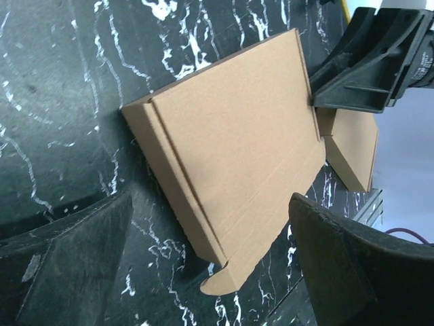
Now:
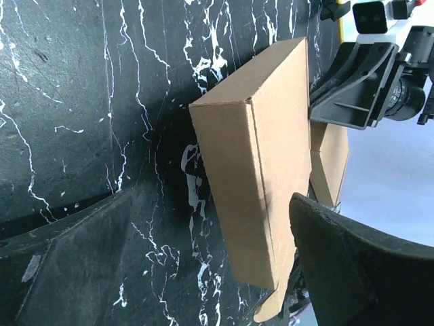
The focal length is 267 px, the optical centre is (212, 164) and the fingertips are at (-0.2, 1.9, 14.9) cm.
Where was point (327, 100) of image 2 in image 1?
[335, 85]
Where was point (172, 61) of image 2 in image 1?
[152, 73]
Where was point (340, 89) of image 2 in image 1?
[351, 71]
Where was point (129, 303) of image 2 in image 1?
[137, 292]
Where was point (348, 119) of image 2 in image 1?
[364, 103]
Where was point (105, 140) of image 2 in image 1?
[95, 150]
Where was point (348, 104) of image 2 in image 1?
[363, 86]
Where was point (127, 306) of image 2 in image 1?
[136, 295]
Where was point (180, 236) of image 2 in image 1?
[182, 230]
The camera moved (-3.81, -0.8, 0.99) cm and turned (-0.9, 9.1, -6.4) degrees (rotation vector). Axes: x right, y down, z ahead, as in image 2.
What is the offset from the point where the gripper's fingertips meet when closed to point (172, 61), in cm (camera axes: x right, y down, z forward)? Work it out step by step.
In image 1: (152, 73)
Lens distortion: small
Without the rotation = (152, 73) rotated by (0.9, -9.1, 6.4) degrees = (117, 55)
Parallax in x = 117 - 172 = -55 px
Pixels from centre = 117 - 212 = -95 px
Depth = (focal length * move right - pixels from centre * move ahead) / parallax = (267 * (-3.81) - (-95) * 0.99) / (-55) = (-1017.27 - (-94.05)) / (-55) = -923.22 / (-55) = 16.8 cm
Right of the camera = (x - centre x) * depth / focal length = (172 - 212) * 16.8 / 267 = -2.5 cm
Down from the camera = (y - centre y) * depth / focal length = (61 - 164) * 16.8 / 267 = -6.5 cm
Offset = (right, down, depth) - fingertips = (-2.5, -6.5, 16.8) - (-0.2, 1.9, 14.9) = (-2.3, -8.4, 1.9) cm
Between the fingers? no
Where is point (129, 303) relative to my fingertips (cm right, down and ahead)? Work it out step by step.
In image 1: (137, 292)
Lens distortion: small
Without the rotation = (137, 292) rotated by (0.9, -9.1, 6.4) degrees = (75, 283)
Parallax in x = 75 - 129 = -54 px
Pixels from centre = 75 - 212 = -137 px
Depth = (focal length * move right - pixels from centre * move ahead) / parallax = (267 * (-3.81) - (-137) * 0.99) / (-54) = (-1017.27 - (-135.63)) / (-54) = -881.64 / (-54) = 16.3 cm
Right of the camera = (x - centre x) * depth / focal length = (129 - 212) * 16.3 / 267 = -5.1 cm
Down from the camera = (y - centre y) * depth / focal length = (303 - 164) * 16.3 / 267 = 8.5 cm
Offset = (right, down, depth) - fingertips = (-5.1, 8.5, 16.3) - (-0.2, 1.9, 14.9) = (-4.9, 6.6, 1.4) cm
Between the fingers? no
